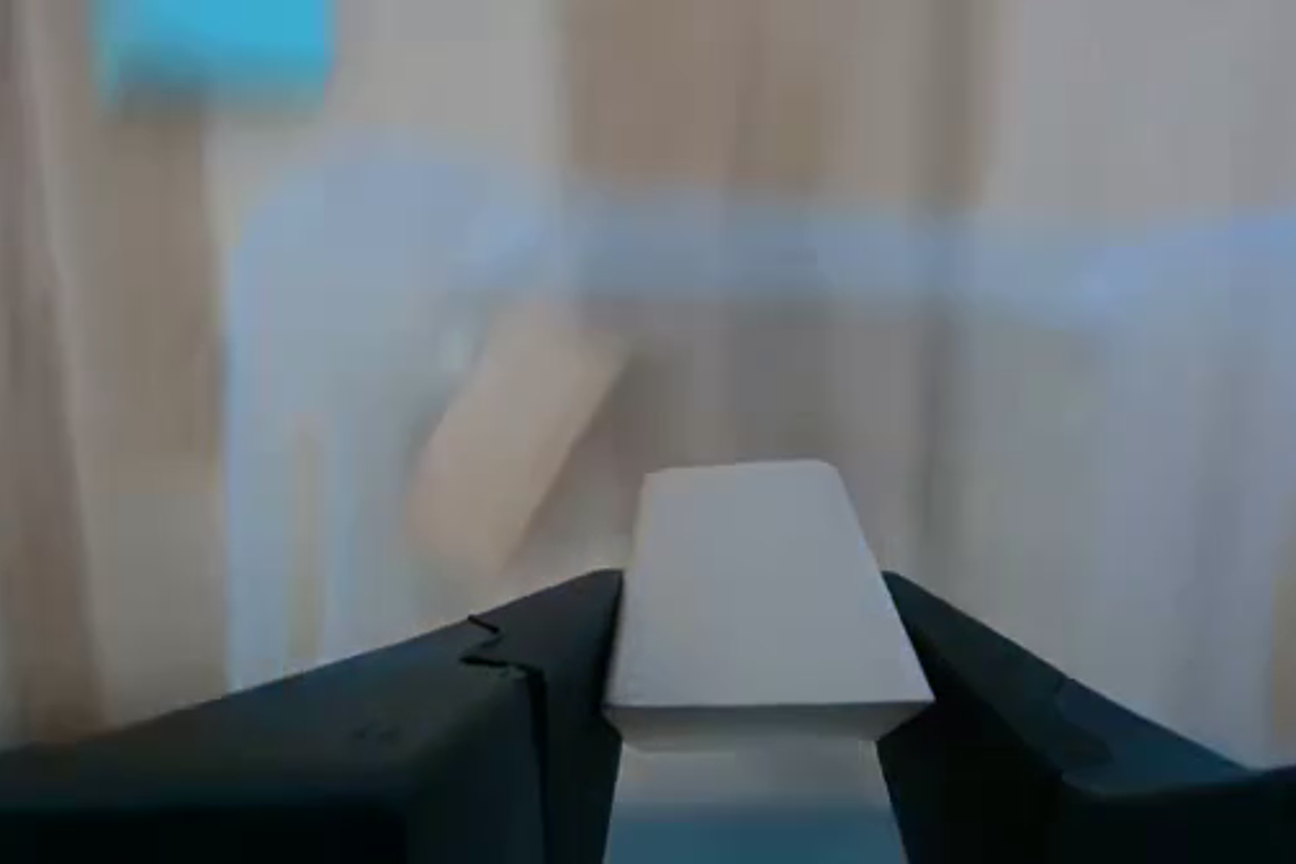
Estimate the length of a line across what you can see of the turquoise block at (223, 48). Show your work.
Actual span ≈ 5.9 cm
Edge pixels: (96, 48), (330, 48)
Span in the image = 330 - 96 = 234 px
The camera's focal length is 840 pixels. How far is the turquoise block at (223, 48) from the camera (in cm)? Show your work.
Depth = focal length * actual span / span in the image = 840 * 5.9 / 234 = 21.2 cm
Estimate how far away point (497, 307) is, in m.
0.213
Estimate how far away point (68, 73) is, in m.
0.206
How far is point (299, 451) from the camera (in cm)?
21.9
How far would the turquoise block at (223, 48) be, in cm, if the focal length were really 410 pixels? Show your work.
Depth = focal length * actual span / span in the image = 410 * 5.9 / 234 = 10.3 cm
